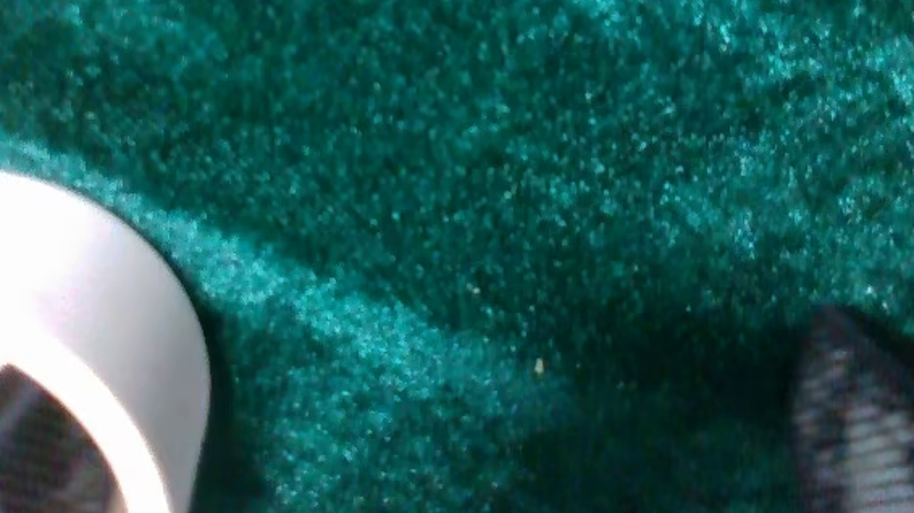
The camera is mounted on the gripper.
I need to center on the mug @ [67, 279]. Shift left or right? left
